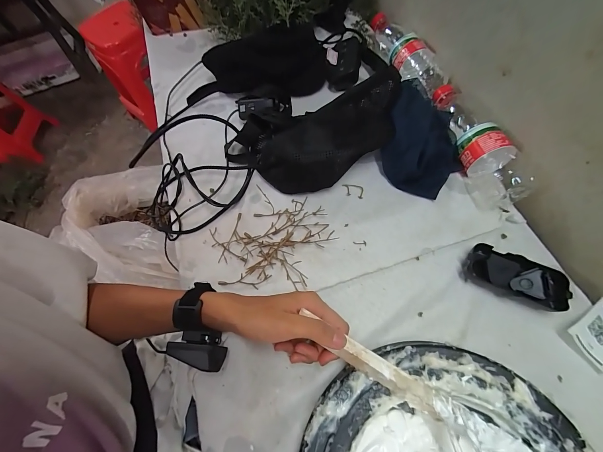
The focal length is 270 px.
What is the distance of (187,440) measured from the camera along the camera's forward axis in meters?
0.368

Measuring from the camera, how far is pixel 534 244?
369mm

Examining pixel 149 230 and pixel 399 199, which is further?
pixel 149 230

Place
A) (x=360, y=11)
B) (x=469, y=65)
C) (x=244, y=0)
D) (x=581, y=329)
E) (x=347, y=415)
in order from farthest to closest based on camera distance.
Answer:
(x=360, y=11) > (x=244, y=0) > (x=469, y=65) > (x=581, y=329) > (x=347, y=415)

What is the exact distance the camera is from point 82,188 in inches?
30.15

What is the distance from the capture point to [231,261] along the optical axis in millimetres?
395

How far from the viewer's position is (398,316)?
34.2 cm

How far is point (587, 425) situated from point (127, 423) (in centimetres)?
48.9

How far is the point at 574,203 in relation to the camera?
0.331 m

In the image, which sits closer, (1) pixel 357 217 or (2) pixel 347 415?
(2) pixel 347 415

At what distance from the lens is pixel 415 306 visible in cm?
34.6

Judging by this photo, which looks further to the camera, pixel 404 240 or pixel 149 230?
pixel 149 230

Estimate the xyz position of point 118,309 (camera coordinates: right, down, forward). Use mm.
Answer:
(-221, 101, 324)

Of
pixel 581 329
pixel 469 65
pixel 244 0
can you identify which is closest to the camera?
pixel 581 329

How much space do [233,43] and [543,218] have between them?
556 millimetres

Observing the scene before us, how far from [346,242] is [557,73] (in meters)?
0.314

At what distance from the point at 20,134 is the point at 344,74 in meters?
2.046

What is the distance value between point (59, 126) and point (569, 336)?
244.4 centimetres

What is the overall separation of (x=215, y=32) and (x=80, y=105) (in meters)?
1.800

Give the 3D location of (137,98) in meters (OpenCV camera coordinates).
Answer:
(-0.825, -0.644, 1.355)

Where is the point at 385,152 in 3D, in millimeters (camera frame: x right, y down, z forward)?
(125, -109, 398)

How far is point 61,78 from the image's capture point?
71.67 inches

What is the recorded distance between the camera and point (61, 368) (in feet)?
0.825
